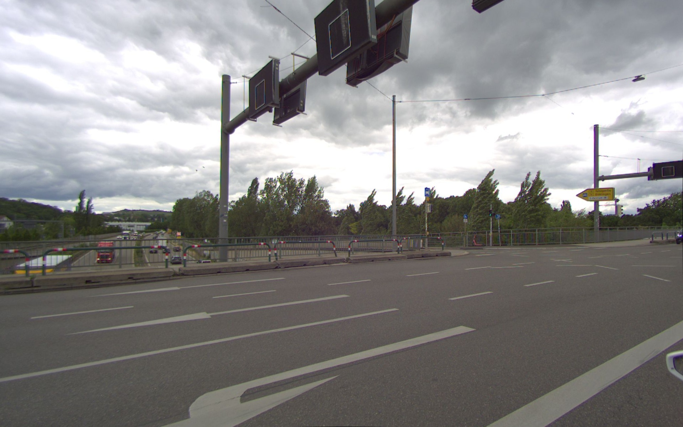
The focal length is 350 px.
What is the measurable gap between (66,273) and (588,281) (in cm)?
1392

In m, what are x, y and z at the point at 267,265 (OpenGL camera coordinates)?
(-2.81, -1.75, -12.86)

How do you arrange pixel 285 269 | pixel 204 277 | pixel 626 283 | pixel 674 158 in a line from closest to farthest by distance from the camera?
pixel 626 283, pixel 204 277, pixel 285 269, pixel 674 158

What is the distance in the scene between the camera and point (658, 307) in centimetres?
621

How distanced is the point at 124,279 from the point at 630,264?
16.9m

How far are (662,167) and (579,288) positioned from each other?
28.2 metres

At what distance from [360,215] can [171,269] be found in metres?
38.7

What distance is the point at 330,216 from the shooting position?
5897 centimetres

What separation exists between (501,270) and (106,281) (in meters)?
11.9

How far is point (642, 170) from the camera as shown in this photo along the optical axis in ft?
94.4

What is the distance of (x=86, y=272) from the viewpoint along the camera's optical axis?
32.0 feet

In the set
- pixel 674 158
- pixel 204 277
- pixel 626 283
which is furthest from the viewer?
pixel 674 158

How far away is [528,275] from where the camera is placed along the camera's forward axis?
1005 centimetres

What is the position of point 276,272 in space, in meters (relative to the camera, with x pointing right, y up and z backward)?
(-2.16, -1.74, -11.19)

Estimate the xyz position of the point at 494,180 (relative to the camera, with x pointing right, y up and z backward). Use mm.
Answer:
(17553, 4006, -40877)

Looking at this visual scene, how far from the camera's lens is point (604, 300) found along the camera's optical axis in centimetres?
677

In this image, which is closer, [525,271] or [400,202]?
[525,271]

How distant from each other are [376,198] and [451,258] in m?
34.1

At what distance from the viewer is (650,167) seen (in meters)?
28.0

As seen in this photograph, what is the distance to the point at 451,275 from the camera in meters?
10.3

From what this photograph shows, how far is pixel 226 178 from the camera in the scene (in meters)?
15.3

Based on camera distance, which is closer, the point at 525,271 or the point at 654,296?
the point at 654,296

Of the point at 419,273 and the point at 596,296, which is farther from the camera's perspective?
the point at 419,273
